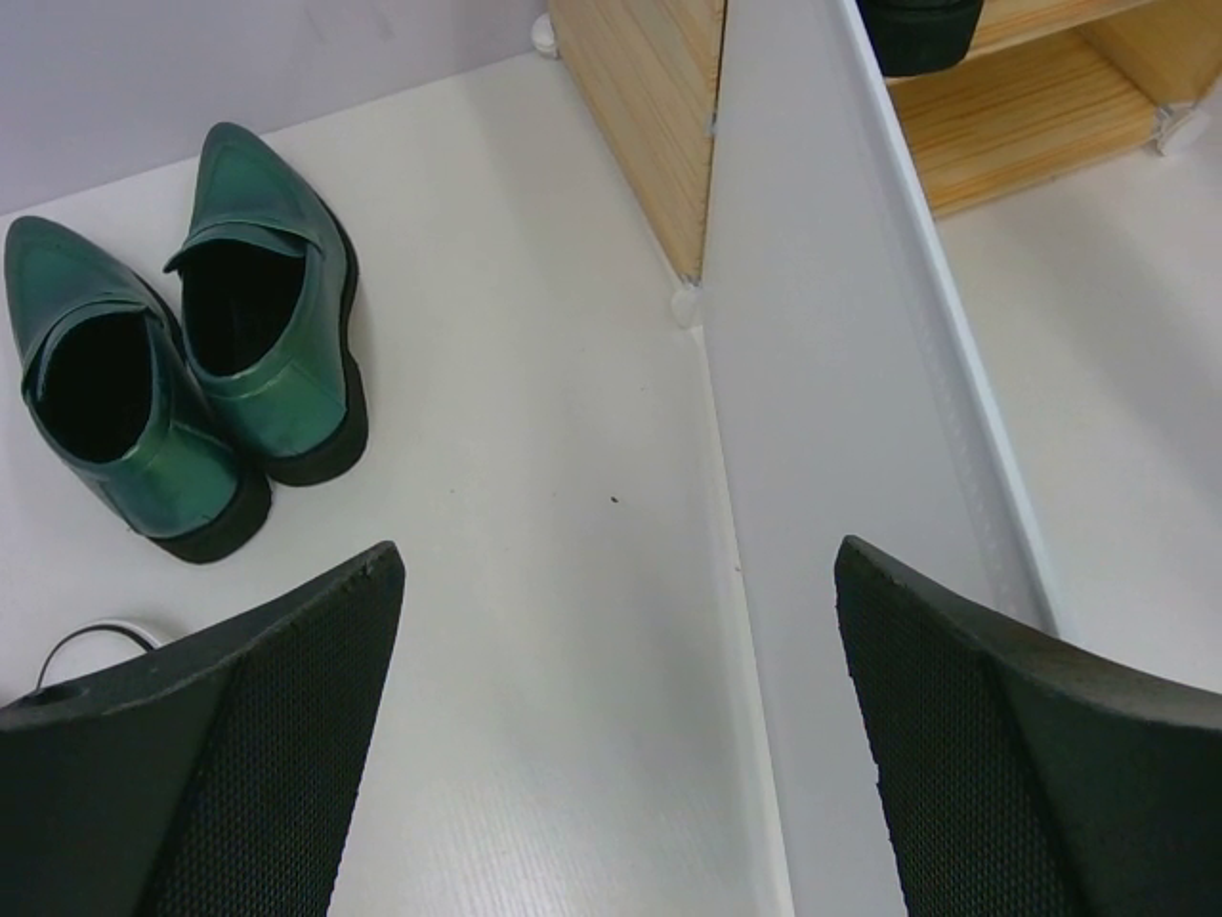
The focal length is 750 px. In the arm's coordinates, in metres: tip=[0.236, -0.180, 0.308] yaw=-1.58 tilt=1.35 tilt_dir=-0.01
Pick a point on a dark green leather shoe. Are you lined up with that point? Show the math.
Dark green leather shoe: at (111, 400)
Where the gripper would land if it went straight down: (634, 738)
Gap right in the image ≈ -0.312 m
Gap up in the image ≈ 0.185 m
Image right, in the arm's axes = (cos(yaw), sin(yaw)) = (cos(-1.58), sin(-1.58)) = (-0.009, -1.000)
Image up, in the arm's axes = (-sin(yaw), cos(yaw)) = (1.000, -0.009)
Move = gap right × image right + gap up × image up = -0.312 × (-0.009, -1.000) + 0.185 × (1.000, -0.009) = (0.188, 0.310) m
New position = tip + move = (0.236, -0.180) + (0.188, 0.310) = (0.424, 0.130) m
Distance to move = √(0.188² + 0.310²) = 0.363 m
Lined up (within 0.02 m)? 0.363 ≥ 0.02, so no
